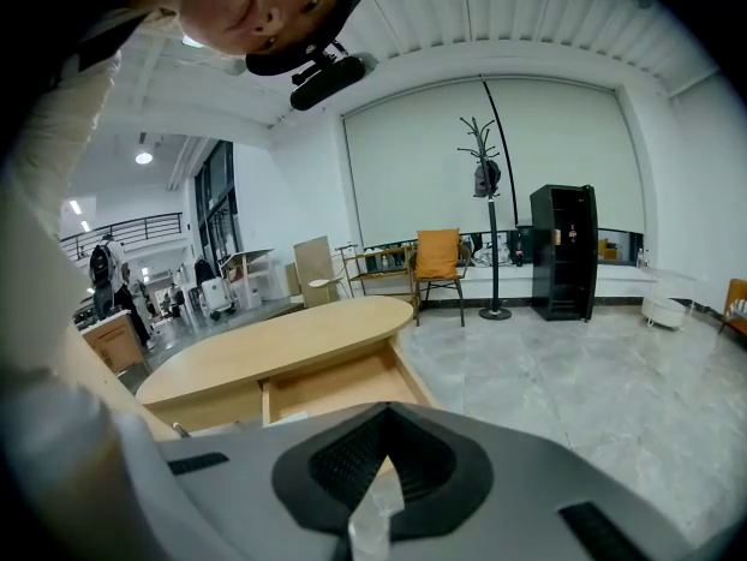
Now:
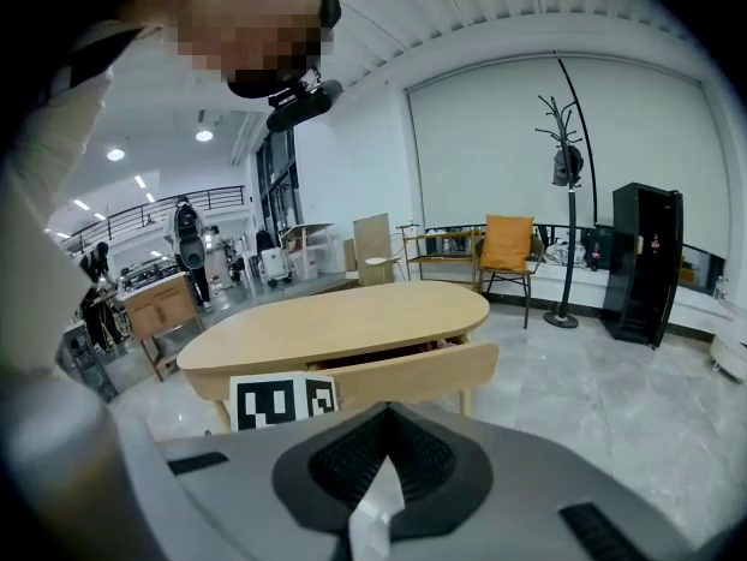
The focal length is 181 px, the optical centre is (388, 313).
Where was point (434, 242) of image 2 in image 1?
[373, 259]
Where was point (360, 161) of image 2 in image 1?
[298, 186]
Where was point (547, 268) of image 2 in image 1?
[475, 271]
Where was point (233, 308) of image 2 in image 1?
[178, 345]
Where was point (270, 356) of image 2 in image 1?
[226, 378]
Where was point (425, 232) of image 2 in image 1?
[364, 251]
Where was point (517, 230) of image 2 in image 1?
[445, 241]
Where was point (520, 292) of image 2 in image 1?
[455, 295]
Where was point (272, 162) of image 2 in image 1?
[210, 187]
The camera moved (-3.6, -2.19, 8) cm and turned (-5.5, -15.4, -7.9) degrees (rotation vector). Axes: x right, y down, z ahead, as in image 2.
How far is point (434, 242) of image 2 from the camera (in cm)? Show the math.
Match in image 1: (373, 259)
Lens distortion: small
With the camera's turn undone = (373, 259) rotated by (5.5, 15.4, 7.9) degrees = (432, 240)
Parallax in x = 432 - 434 = -2 px, too small to triangulate
Depth by eye ≈ 213.7 cm
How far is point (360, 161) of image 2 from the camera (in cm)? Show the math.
Match in image 1: (298, 186)
Lens distortion: too large to triangulate
Depth by eye ≈ 191.2 cm
